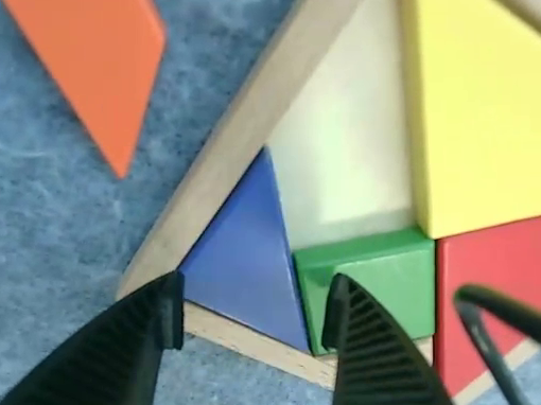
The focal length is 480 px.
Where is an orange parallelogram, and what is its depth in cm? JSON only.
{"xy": [77, 42], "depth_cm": 9.4}
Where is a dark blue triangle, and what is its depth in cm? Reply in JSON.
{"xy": [247, 249], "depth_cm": 12.0}
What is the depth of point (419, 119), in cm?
10.5
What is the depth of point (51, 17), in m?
0.09
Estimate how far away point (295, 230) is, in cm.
12.5
